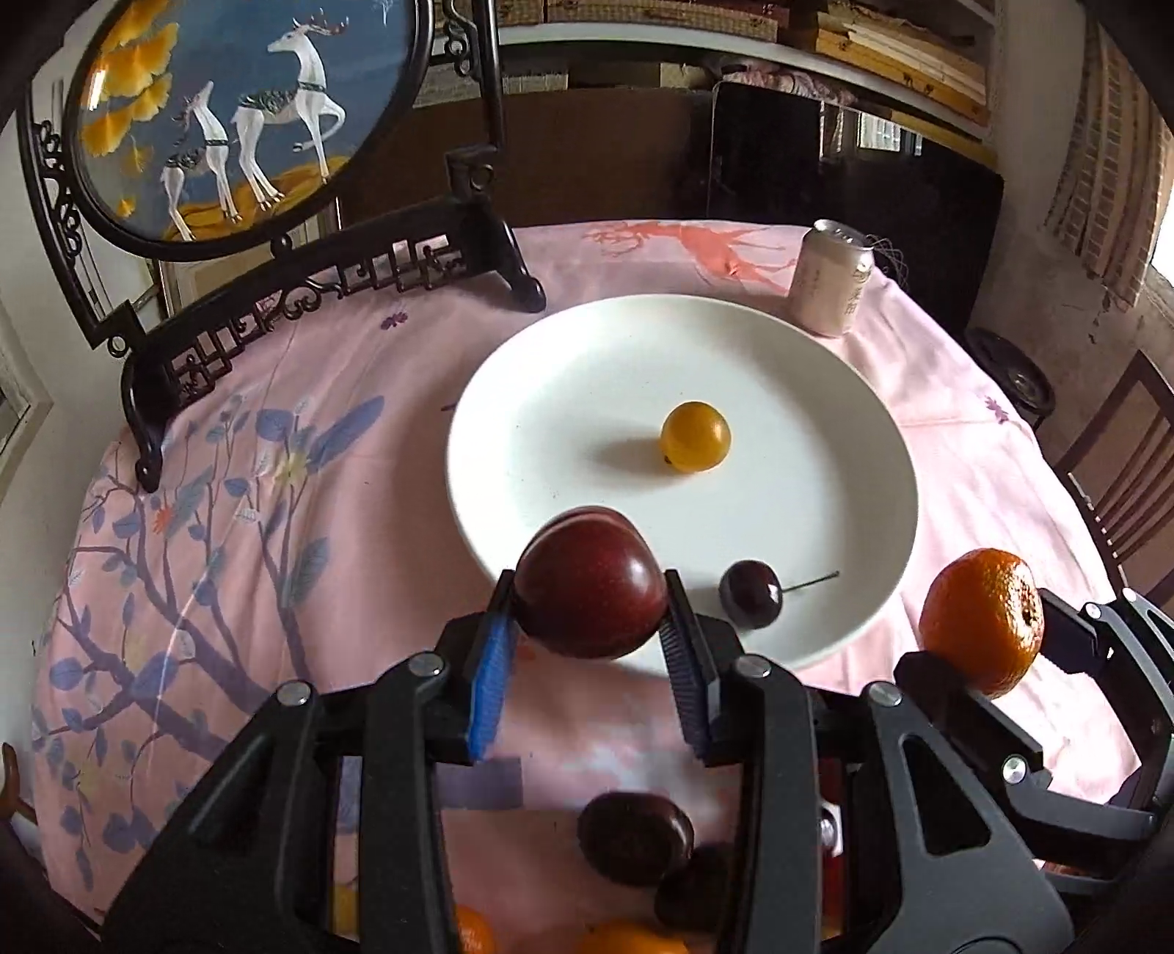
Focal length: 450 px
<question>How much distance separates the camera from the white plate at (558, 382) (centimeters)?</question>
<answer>approx. 27.8 cm</answer>
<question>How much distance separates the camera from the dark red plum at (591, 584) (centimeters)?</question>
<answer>approx. 9.5 cm</answer>
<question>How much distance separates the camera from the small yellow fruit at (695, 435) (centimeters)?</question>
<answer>approx. 22.1 cm</answer>
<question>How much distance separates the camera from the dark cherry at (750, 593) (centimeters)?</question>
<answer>approx. 17.2 cm</answer>
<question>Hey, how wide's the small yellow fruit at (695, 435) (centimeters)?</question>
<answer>approx. 3.7 cm</answer>
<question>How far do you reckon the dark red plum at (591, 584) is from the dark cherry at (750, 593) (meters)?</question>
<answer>approx. 0.105 m</answer>
